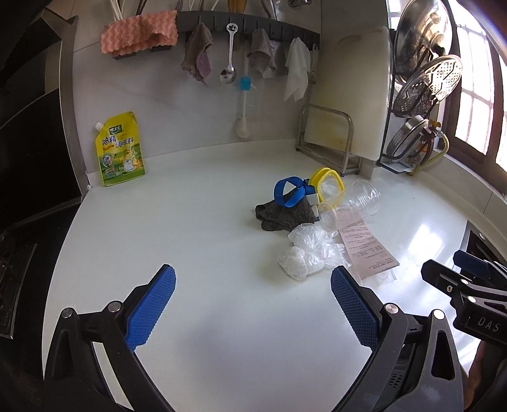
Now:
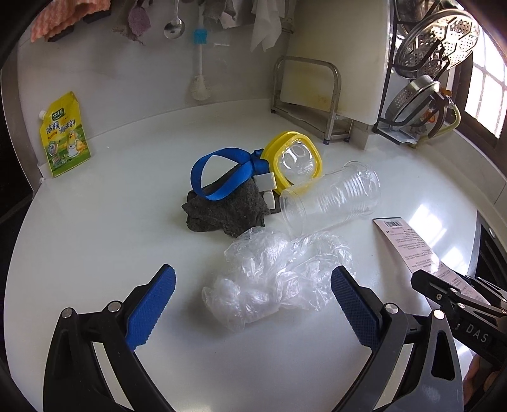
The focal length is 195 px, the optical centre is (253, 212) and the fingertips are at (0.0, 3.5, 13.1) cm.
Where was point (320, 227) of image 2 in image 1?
[343, 225]
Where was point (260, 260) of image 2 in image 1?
[312, 237]
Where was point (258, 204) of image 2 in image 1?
[310, 212]
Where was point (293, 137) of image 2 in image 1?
[327, 171]
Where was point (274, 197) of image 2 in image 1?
[316, 209]
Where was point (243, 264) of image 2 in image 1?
[303, 238]
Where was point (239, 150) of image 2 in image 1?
[298, 178]
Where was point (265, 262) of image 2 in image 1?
[315, 238]
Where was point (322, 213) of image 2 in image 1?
[345, 215]
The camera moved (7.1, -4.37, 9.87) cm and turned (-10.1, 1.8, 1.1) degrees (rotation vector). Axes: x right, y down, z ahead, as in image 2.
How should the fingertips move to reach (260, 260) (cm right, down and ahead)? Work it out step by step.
Match in image 1: (312, 237)
Lens distortion: small
Without the rotation = (312, 237) rotated by (10.1, -1.8, -1.1) degrees = (305, 201)
Disparity in y = 201 - 260 = -59 px
Pixels from centre = 201 - 212 = -11 px
Depth = (focal length × move down - pixels from centre × move ahead) / disparity = (195 × (-4.37) - (-11) × 9.87) / (-59) = (-852.15 - (-108.57)) / (-59) = -743.58 / (-59) = 12.6 cm
Right of the camera = (x - centre x) × depth / focal length = (260 - 253) × 12.6 / 195 = 0.5 cm
Down from the camera = (y - centre y) × depth / focal length = (260 - 212) × 12.6 / 195 = 3.1 cm
From the fingertips = (right, down, depth) - fingertips = (0.5, 3.1, 12.6) - (0.0, 3.5, 13.1) = (0.5, -0.4, -0.5) cm
Between the fingers? yes
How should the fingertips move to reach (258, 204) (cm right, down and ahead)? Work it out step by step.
Match in image 1: (310, 212)
Lens distortion: small
Without the rotation = (310, 212) rotated by (10.1, -1.8, -1.1) degrees = (304, 176)
Disparity in x = 304 - 258 = 46 px
Pixels from centre = 304 - 253 = 51 px
Depth = (focal length × move right - pixels from centre × move ahead) / disparity = (195 × 7.1 - 51 × 9.87) / 46 = (1384.5 - 503.37) / 46 = 881.13 / 46 = 19.2 cm
Right of the camera = (x - centre x) × depth / focal length = (258 - 253) × 19.2 / 195 = 0.5 cm
Down from the camera = (y - centre y) × depth / focal length = (204 - 212) × 19.2 / 195 = -0.8 cm
From the fingertips = (right, down, depth) - fingertips = (0.5, -0.8, 19.2) - (0.0, 3.5, 13.1) = (0.5, -4.3, 6.1) cm
Between the fingers? no
